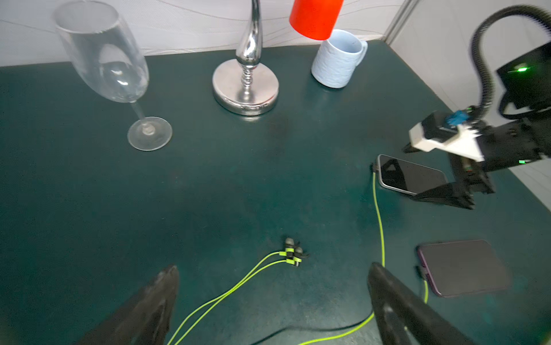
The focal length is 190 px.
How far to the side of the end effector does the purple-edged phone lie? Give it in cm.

31.8 right

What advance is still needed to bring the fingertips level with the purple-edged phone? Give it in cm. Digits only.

15.5

